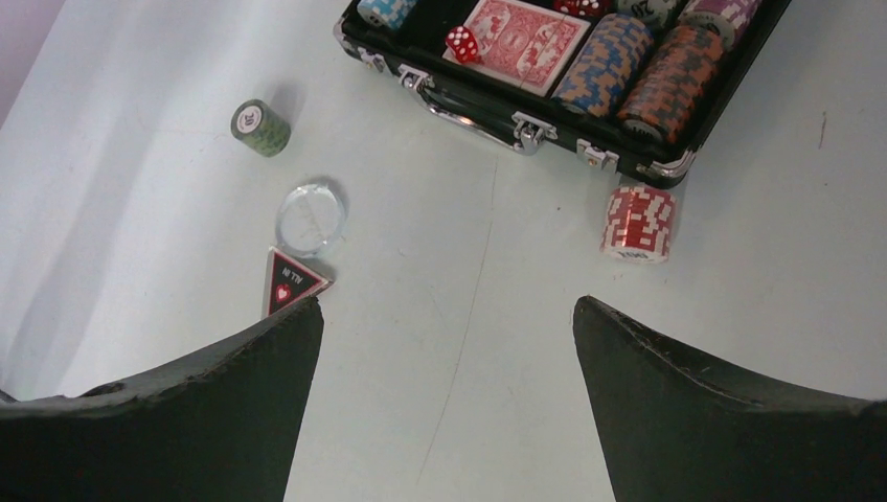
Project the fingertip-to-case handle vector onto the approach axis: how long is it?

Approximately 16.9 centimetres.

Project the fingertip-to-red dice seen at [460, 37] vector onto the approach axis: how long is it?

Approximately 24.4 centimetres.

Is the gripper lined up with the case handle to within 4 centimetres?

No.

